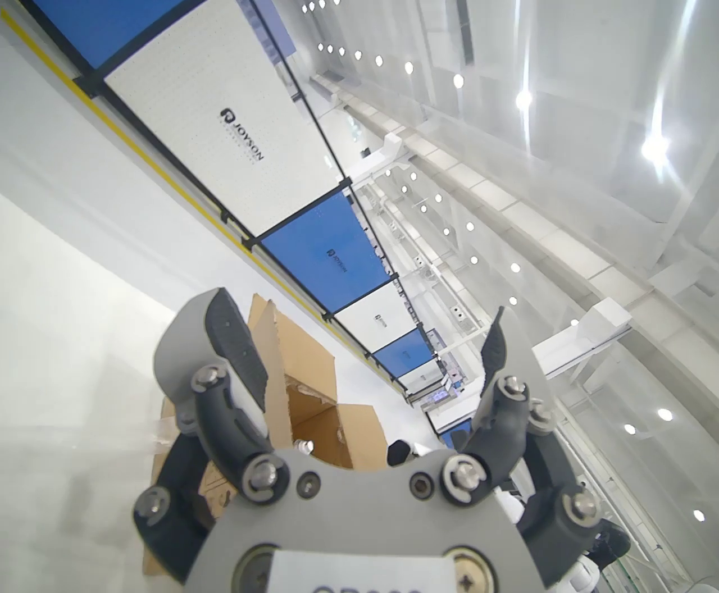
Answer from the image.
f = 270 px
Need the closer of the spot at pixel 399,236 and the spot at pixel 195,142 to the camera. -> Measured from the camera, the closer of the spot at pixel 399,236 and the spot at pixel 195,142 is the spot at pixel 195,142.
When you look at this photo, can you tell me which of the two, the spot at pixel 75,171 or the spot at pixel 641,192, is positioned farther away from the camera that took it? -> Between the spot at pixel 75,171 and the spot at pixel 641,192, the more distant from the lens is the spot at pixel 641,192.
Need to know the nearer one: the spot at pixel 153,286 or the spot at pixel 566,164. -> Of the spot at pixel 153,286 and the spot at pixel 566,164, the camera is closer to the spot at pixel 153,286.
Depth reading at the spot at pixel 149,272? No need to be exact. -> The camera depth at the spot at pixel 149,272 is 133 centimeters.
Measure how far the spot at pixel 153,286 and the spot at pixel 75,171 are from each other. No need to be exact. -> Taking depth into account, the spot at pixel 153,286 and the spot at pixel 75,171 are 65 centimeters apart.
